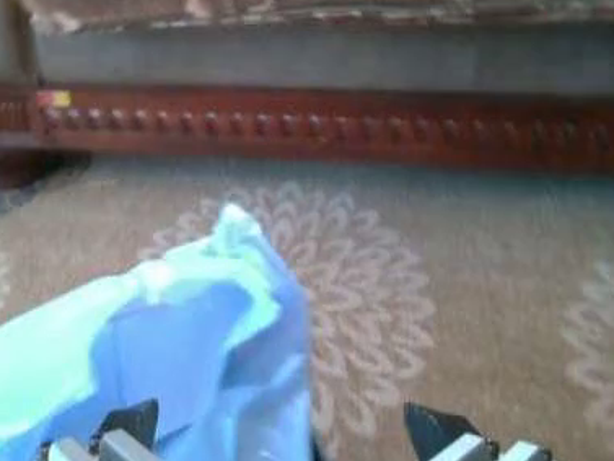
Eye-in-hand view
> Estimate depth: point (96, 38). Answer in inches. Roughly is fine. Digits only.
31
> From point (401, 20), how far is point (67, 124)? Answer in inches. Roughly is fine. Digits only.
21
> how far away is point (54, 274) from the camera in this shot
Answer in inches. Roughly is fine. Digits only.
31
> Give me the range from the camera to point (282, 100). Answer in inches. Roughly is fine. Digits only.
31
